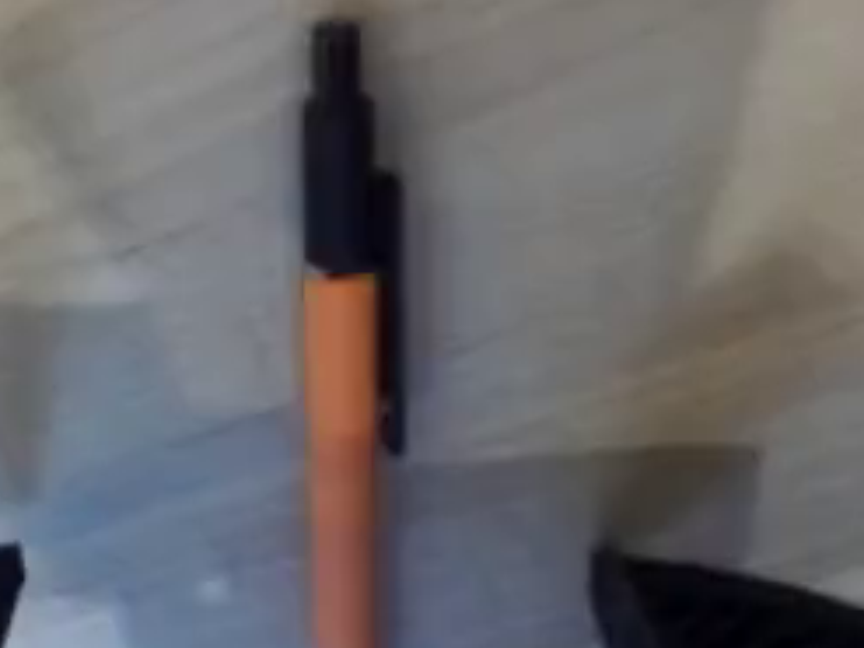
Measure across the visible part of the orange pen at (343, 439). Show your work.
True size ≈ 1.4 cm
Opposite edges: (310, 440), (401, 438)
Apparent size = √((401 − 310)² + (440 − 438)²) = 91 px
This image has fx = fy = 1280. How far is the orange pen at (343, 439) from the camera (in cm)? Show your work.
Distance from the camera = focal length × true size / apparent size = 1280 × 1.4 / 91 = 19.7 cm
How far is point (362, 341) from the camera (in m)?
0.183
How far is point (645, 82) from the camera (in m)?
0.173
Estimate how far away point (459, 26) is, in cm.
17.1
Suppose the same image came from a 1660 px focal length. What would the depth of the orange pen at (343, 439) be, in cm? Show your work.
Distance from the camera = focal length × true size / apparent size = 1660 × 1.4 / 91 = 25.5 cm
